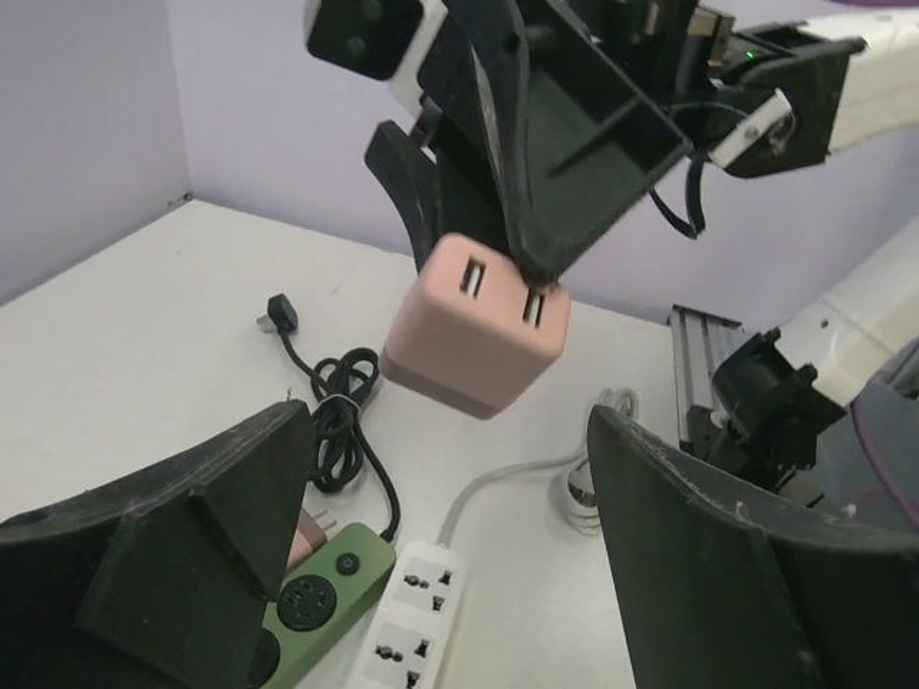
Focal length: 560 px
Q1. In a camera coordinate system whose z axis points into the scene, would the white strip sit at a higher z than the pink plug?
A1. Yes

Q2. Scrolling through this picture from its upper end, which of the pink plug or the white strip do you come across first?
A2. The pink plug

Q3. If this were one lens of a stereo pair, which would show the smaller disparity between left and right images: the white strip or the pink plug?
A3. The white strip

